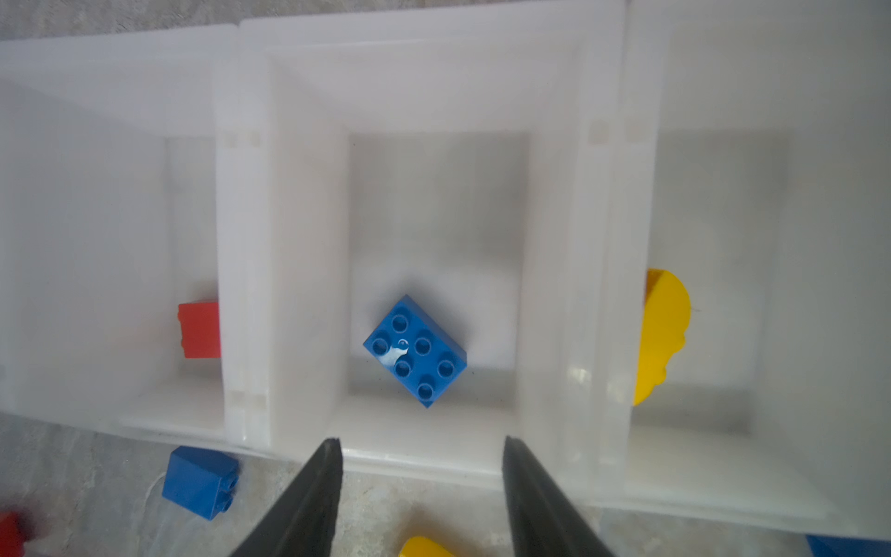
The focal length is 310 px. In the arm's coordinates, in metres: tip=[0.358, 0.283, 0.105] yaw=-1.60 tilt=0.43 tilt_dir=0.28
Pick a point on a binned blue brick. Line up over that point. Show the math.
Binned blue brick: pixel (415, 350)
Spot straight below the gripper: (449, 375)
Offset right in the picture ≈ -0.017 m
Offset up in the picture ≈ 0.011 m
Picture right, in the arm's axes = (cos(yaw), sin(yaw)) = (cos(-1.60), sin(-1.60)) = (-0.029, -1.000)
Picture up, in the arm's axes = (-sin(yaw), cos(yaw)) = (1.000, -0.029)
Move = offset right · picture right + offset up · picture up = -0.017 · (-0.029, -1.000) + 0.011 · (1.000, -0.029) = (0.011, 0.017) m
New position = tip + move = (0.358, 0.283) + (0.011, 0.017) = (0.369, 0.300) m
Distance to move = √(0.011² + 0.017²) = 0.02025 m
Lined up already (within 0.02 m)? 0.02025 ≥ 0.02, so no
